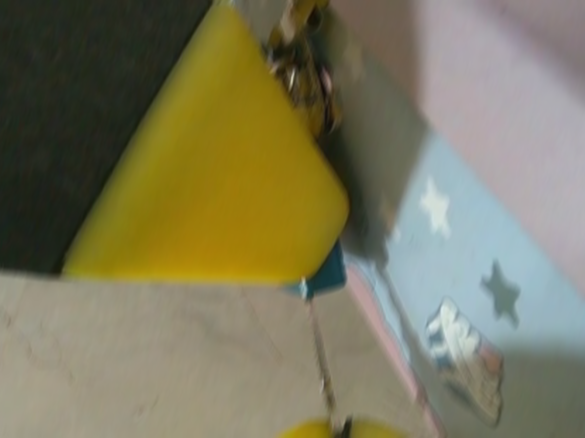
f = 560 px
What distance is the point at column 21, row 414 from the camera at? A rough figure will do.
21 centimetres

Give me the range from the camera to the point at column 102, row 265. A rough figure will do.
6 centimetres

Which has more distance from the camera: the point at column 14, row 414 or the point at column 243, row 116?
the point at column 14, row 414

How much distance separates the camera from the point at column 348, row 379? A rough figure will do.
16 centimetres

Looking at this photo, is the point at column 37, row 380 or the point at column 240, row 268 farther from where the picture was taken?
the point at column 37, row 380

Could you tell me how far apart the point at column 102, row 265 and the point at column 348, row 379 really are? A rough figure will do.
11 centimetres

